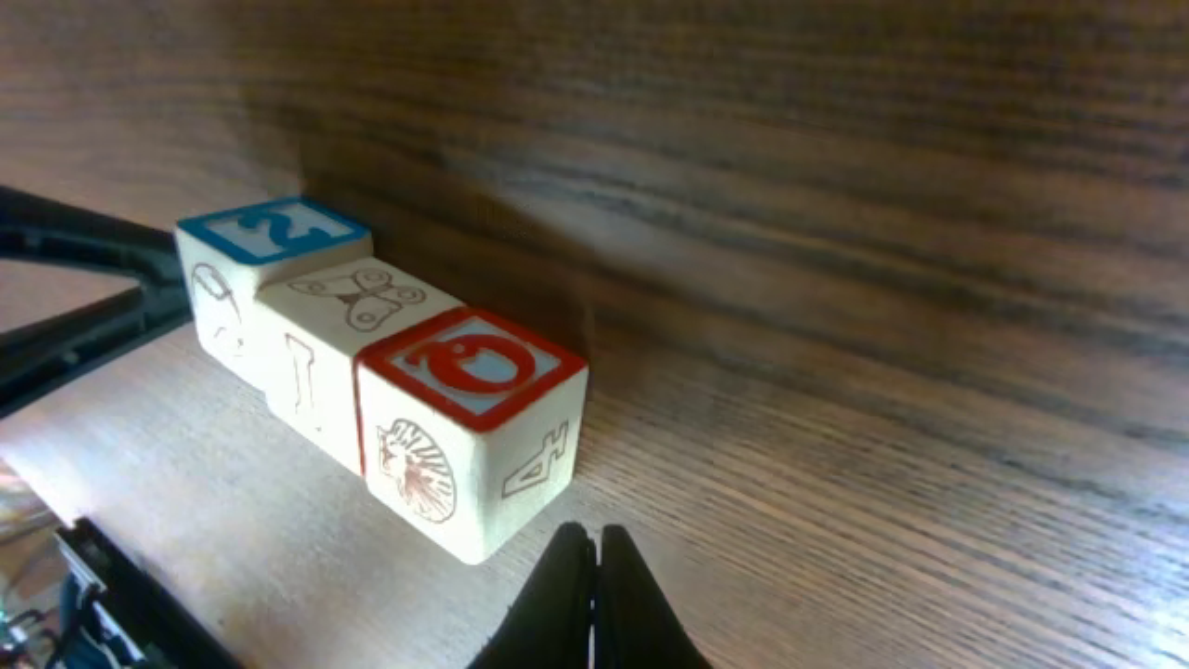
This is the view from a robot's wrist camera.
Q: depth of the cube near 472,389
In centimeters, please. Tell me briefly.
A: In this image, the depth of the cube near 472,389 is roughly 9.9 centimeters.
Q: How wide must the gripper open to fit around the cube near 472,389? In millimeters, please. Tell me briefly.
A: The breadth of the cube near 472,389 is about 45 millimeters.
